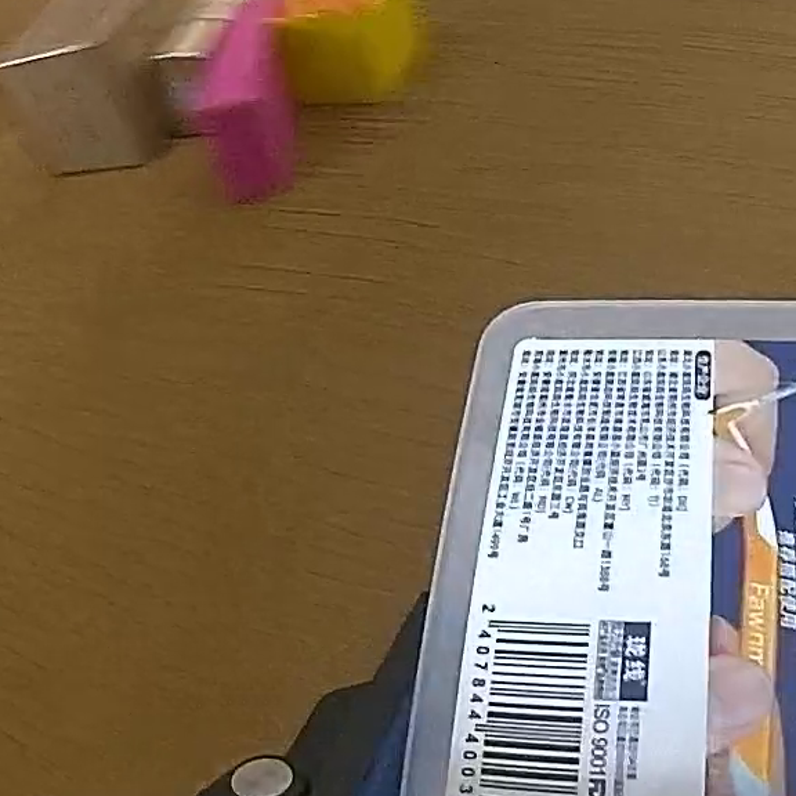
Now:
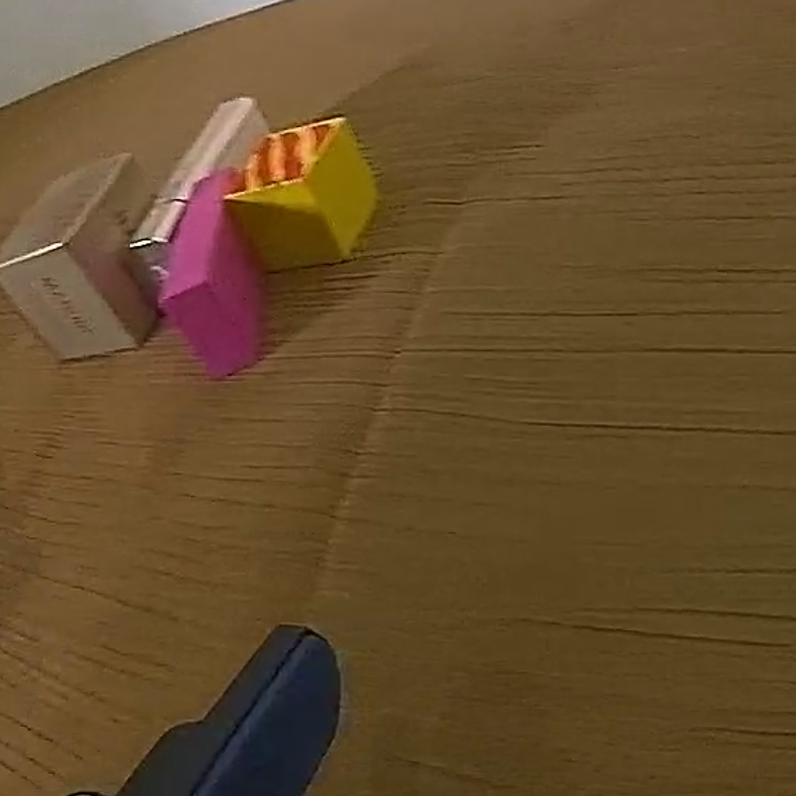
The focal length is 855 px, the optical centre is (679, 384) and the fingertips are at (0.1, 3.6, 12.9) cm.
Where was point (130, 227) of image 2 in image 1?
[152, 40]
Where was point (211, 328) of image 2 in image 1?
[241, 151]
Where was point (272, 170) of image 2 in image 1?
[320, 0]
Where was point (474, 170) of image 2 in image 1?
[515, 35]
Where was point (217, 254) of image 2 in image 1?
[260, 76]
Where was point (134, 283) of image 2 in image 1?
[148, 99]
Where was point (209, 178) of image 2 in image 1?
[251, 1]
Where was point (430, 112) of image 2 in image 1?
out of view
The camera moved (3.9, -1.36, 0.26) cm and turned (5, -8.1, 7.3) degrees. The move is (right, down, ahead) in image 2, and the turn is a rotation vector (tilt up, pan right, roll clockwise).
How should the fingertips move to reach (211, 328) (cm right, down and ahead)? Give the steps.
Same point in image 1: (241, 151)
Lens distortion: significant, but it mostly cancels in the depth
Corrected for the turn = (241, 151) rotated by (-5, 8.1, -7.3) degrees = (371, 286)
Shift in x = 371 - 211 = 160 px
Pixels from centre = 371 - 679 = -308 px
Depth = (focal length * move right - pixels from centre * move ahead) / shift = (855 * 3.9 - (-308) * 0.26) / 160 = (3334.5 - (-80.08)) / 160 = 3414.58 / 160 = 21.3 cm
Right of the camera ≈ -13.1 cm
Down from the camera ≈ -1.6 cm
Offset = (right, down, depth) - fingertips = (-13.1, -1.6, 21.3) - (0.1, 3.6, 12.9) = (-13.2, -5.2, 8.4) cm
Is that point where the fingertips would close? no
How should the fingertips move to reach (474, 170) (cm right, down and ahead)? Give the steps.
Same point in image 1: (515, 35)
Lens distortion: significant, but it mostly cancels in the depth
Corrected for the turn = (515, 35) rotated by (-5, 8.1, -7.3) degrees = (604, 140)
Shift in x = 604 - 474 = 130 px
Pixels from centre = 604 - 679 = -75 px
Depth = (focal length * move right - pixels from centre * move ahead) / shift = (855 * 3.9 - (-75) * 0.26) / 130 = (3334.5 - (-19.5)) / 130 = 3354 / 130 = 25.8 cm
Right of the camera ≈ -6.5 cm
Down from the camera ≈ -6.7 cm
Offset = (right, down, depth) - fingertips = (-6.5, -6.7, 25.8) - (0.1, 3.6, 12.9) = (-6.6, -10.3, 12.9) cm
Is that point where the fingertips would close? no
